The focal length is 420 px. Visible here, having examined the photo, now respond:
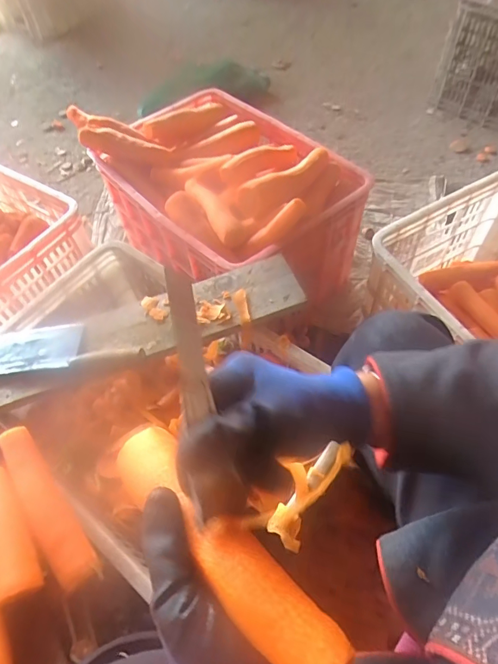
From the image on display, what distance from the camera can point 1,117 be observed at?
1.49 meters

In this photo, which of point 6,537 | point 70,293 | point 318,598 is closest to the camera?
point 6,537

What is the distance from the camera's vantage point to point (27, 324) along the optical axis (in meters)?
0.68

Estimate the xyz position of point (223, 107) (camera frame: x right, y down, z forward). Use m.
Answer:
(-0.060, -0.524, 0.982)

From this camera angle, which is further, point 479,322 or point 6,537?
point 479,322

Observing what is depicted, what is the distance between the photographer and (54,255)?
80.9 cm

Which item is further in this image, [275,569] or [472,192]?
[472,192]

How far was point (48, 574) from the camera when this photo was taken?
45.0cm

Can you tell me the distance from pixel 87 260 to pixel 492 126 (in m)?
1.27

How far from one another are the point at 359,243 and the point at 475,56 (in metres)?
0.71

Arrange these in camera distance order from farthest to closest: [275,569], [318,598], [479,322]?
[479,322], [318,598], [275,569]

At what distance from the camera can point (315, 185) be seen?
785 mm

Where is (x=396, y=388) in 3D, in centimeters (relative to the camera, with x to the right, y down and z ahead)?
(10.5, 4.0, 29.9)

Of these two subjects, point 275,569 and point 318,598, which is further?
point 318,598

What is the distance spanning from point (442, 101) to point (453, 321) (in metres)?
1.09

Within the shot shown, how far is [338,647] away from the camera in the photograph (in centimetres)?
21.3

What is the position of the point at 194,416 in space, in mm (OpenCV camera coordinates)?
(-35, 54, 270)

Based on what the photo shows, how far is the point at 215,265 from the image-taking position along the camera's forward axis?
2.286 feet

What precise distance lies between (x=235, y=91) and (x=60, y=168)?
81.4cm

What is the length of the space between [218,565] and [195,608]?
0.078ft

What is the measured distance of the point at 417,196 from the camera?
1169mm

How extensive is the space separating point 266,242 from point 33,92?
141.1 centimetres

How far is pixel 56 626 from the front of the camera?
434 mm
